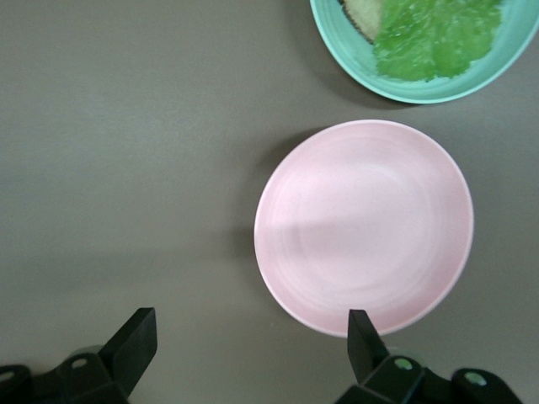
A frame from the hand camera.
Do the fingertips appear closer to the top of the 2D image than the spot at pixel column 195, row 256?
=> No.
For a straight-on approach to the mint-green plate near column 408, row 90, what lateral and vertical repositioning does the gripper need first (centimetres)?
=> 13.1 cm right, 15.3 cm up.
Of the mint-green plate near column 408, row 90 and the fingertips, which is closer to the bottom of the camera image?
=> The fingertips.
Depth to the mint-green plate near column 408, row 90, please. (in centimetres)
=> Approximately 29.0 cm.
